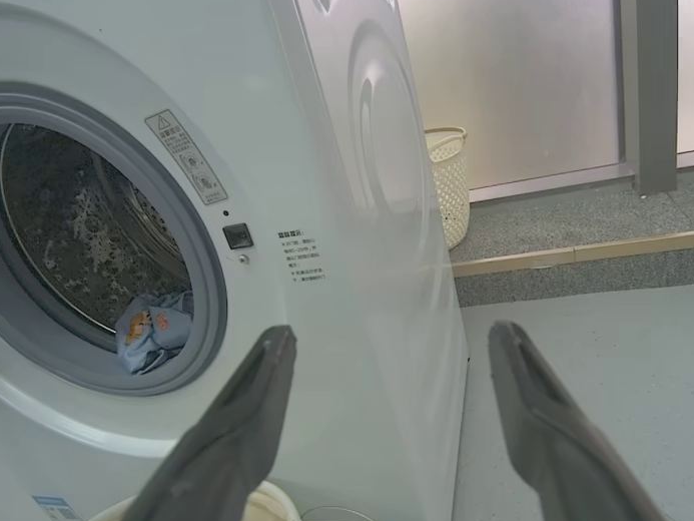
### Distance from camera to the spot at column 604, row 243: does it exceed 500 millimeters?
Yes

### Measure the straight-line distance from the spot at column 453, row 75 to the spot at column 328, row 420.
1015 millimeters

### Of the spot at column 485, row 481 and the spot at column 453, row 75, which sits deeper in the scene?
The spot at column 453, row 75

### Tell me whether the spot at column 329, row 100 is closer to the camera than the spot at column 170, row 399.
Yes

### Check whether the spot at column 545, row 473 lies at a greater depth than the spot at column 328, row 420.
No

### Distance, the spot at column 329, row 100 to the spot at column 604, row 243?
810 millimeters

